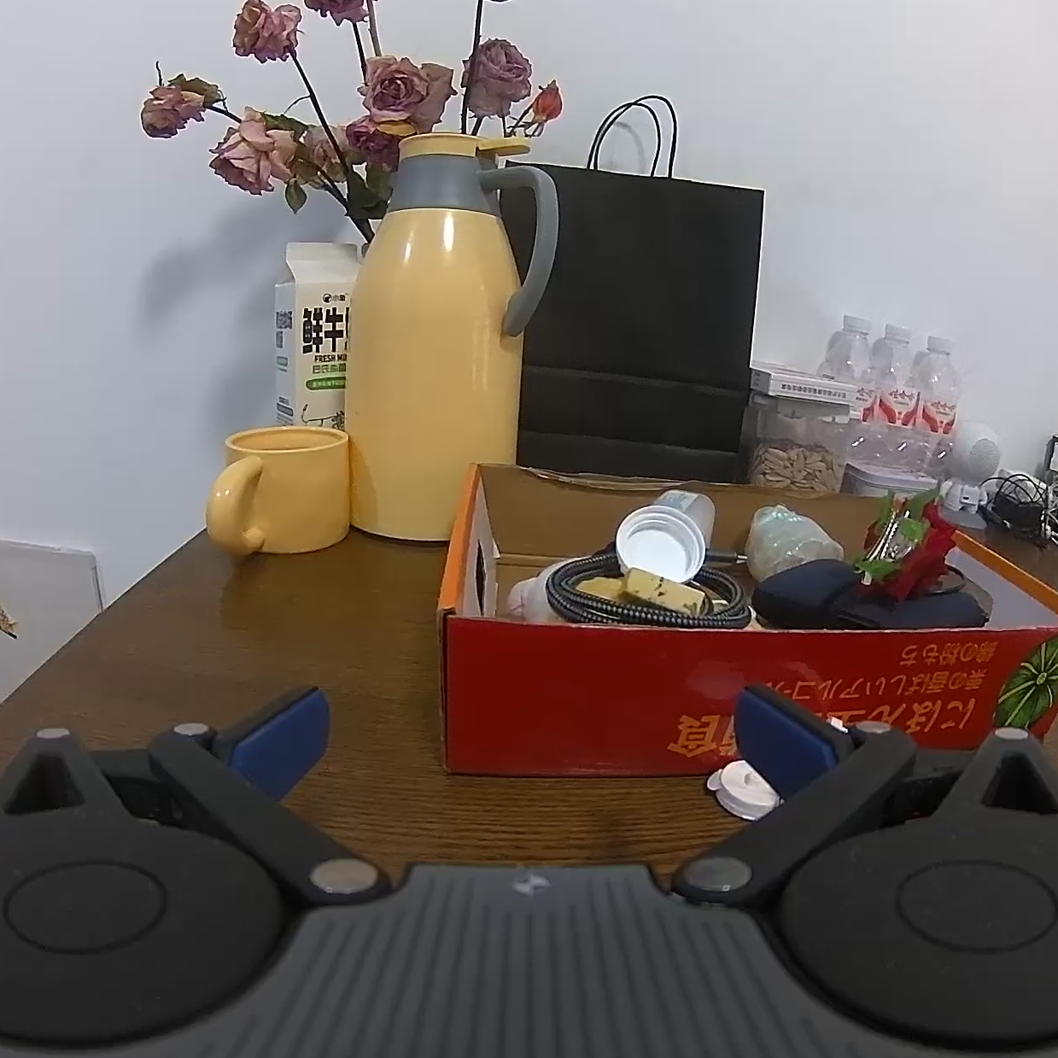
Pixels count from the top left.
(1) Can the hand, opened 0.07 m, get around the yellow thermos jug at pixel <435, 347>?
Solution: no
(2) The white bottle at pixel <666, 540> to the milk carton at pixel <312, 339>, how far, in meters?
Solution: 0.367 m
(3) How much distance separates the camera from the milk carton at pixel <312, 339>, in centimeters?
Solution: 50.5 cm
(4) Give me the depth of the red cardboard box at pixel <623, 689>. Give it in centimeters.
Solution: 22.1 cm
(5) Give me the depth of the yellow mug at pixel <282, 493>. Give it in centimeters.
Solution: 41.8 cm
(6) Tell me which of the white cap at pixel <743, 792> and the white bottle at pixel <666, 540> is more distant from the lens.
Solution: the white bottle
